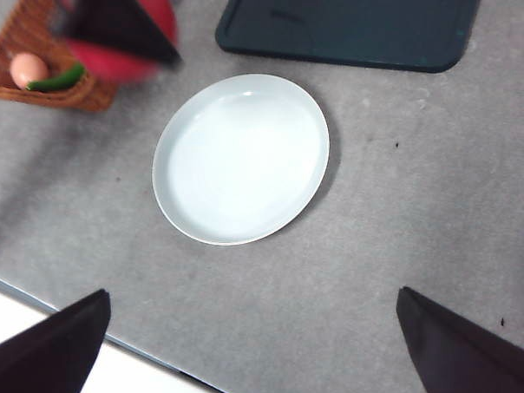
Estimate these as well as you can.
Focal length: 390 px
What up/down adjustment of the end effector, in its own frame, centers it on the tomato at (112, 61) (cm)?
The gripper's vertical error to the tomato at (112, 61), expressed in its own frame, is 6.8 cm up.
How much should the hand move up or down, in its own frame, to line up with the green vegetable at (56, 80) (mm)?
The up/down offset of the green vegetable at (56, 80) from the tool axis, in the gripper's own frame, is 44 mm up.
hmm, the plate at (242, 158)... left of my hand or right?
Left, I think.
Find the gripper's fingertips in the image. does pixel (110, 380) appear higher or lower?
In the image, pixel (110, 380) appears lower than the gripper's fingertips.
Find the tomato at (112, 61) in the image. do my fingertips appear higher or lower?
In the image, the fingertips appear lower than the tomato at (112, 61).
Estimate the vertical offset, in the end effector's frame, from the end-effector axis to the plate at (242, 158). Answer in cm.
The up/down offset of the plate at (242, 158) from the tool axis, in the gripper's frame, is 2.6 cm down.
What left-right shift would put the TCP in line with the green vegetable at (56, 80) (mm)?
231 mm left, approximately.
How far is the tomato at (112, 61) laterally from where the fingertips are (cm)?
9.7 cm left to line up with the tomato at (112, 61).
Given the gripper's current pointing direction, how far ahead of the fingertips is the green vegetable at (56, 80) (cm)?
Roughly 38.2 cm ahead of the tips.
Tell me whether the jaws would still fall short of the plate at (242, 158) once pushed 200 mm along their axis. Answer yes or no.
Yes
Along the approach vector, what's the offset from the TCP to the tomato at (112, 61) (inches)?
7.2 in in the pointing direction.
